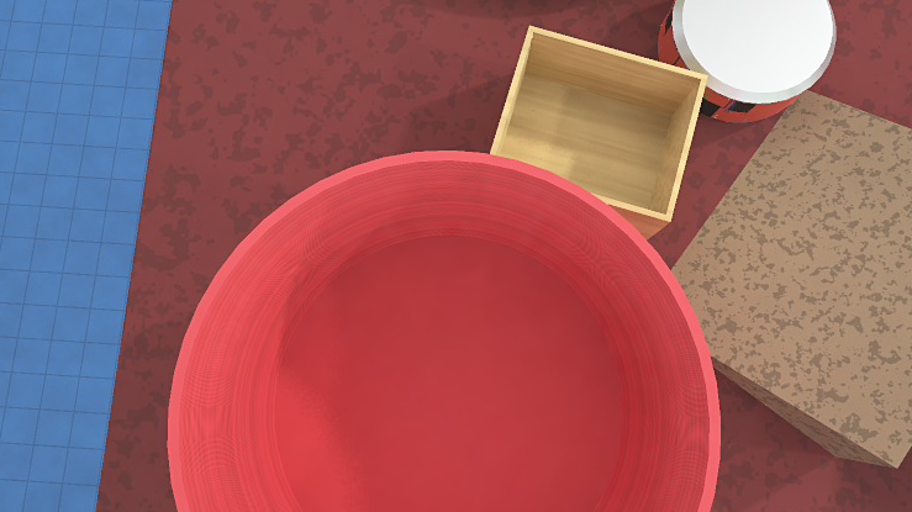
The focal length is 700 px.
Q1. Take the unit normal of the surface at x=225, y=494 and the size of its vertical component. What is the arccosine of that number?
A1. 87 degrees

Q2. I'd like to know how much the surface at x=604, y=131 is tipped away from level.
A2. 0 degrees

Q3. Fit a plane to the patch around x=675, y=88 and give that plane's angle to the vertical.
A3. 0 degrees

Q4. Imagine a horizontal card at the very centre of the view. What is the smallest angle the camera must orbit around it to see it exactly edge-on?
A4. 80 degrees

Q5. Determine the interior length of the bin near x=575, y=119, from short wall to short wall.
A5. 8.4 cm

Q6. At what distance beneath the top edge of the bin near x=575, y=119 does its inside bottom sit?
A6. 4.7 cm

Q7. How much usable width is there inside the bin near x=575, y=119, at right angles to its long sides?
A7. 7.0 cm

